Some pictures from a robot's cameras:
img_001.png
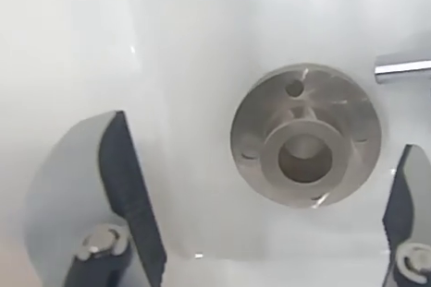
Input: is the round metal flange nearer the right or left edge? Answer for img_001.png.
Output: Right.
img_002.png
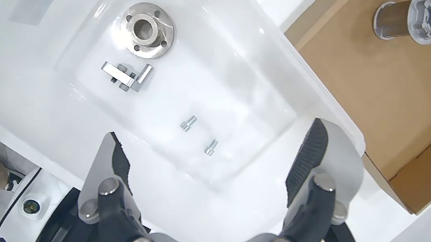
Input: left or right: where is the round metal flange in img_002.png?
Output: Left.
